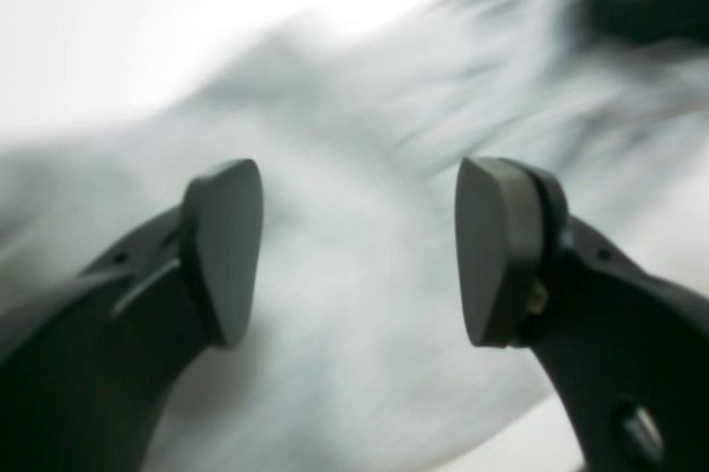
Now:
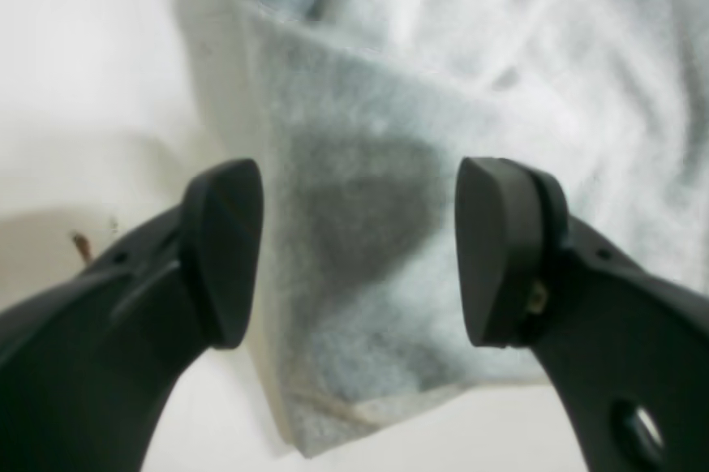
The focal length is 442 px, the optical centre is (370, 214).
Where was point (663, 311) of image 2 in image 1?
on the gripper
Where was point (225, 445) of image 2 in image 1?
out of view
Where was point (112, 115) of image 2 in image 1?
out of view
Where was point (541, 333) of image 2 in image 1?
on the gripper
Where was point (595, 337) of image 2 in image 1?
on the gripper
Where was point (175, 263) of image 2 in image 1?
on the gripper
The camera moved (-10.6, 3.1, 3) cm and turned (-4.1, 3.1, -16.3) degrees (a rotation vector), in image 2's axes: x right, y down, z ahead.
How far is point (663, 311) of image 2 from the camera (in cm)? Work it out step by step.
Same point in image 1: it moves with the camera, so can't triangulate
Estimated depth ≈ 6.1 cm
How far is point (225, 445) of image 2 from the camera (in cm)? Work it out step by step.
Same point in image 1: out of view, so can't triangulate
Estimated depth ≈ 16.1 cm
